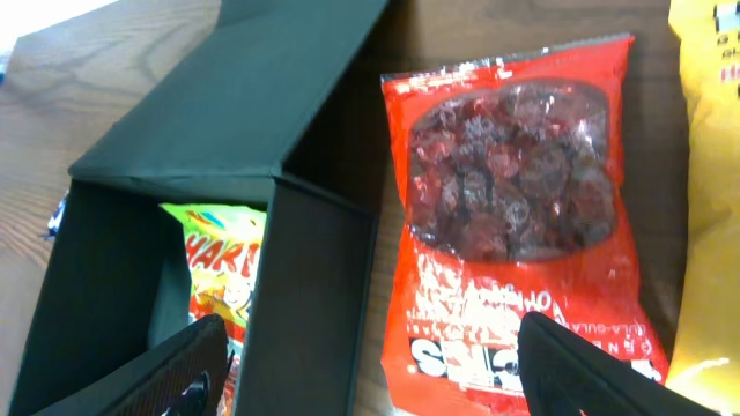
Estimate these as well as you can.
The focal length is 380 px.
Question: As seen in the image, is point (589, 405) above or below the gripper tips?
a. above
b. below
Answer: b

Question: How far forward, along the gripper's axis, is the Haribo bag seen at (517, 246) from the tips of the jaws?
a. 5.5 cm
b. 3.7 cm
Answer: a

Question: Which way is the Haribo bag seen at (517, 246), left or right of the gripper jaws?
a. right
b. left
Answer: a

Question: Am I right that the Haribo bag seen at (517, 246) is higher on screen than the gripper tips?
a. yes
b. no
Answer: a

